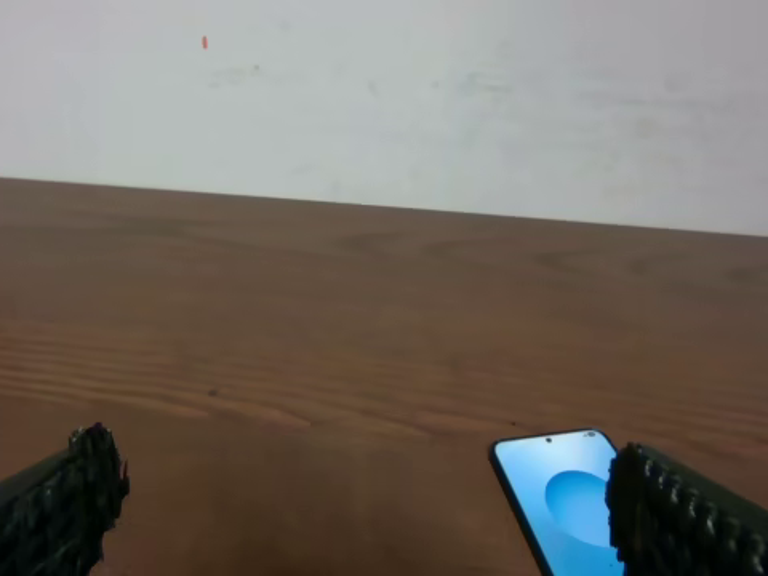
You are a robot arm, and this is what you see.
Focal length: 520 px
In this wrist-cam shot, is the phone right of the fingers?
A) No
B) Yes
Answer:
B
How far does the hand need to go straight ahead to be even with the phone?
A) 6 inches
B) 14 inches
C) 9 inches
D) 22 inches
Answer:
A
